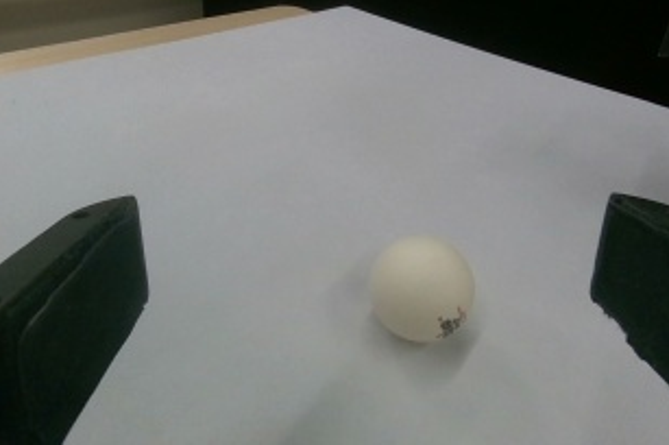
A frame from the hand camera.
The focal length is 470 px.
Ignore everything else; how wide is the ball at pixel (423,289)? No need to be exact. Reply in plain English.
Maybe 38 mm.
I want to know how far the ball at pixel (423,289) is from the camera. No need to be exact. Reply in plain English.
166 mm from the camera.
